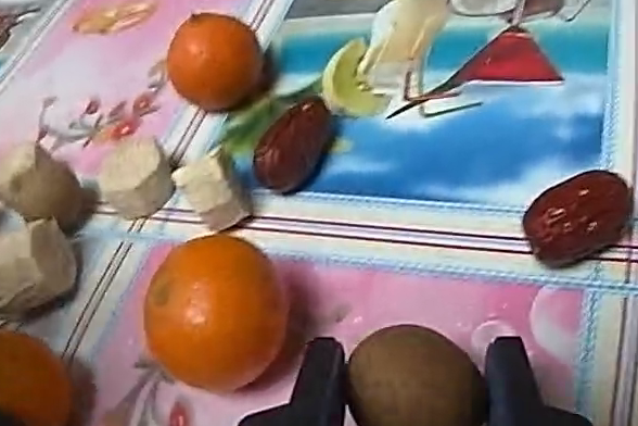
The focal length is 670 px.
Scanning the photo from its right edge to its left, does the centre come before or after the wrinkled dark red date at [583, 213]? After.
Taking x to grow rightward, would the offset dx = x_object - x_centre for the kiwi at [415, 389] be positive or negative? Positive.
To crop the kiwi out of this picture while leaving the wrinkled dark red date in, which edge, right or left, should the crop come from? Left.
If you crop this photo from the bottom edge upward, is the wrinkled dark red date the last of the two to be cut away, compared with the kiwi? Yes.
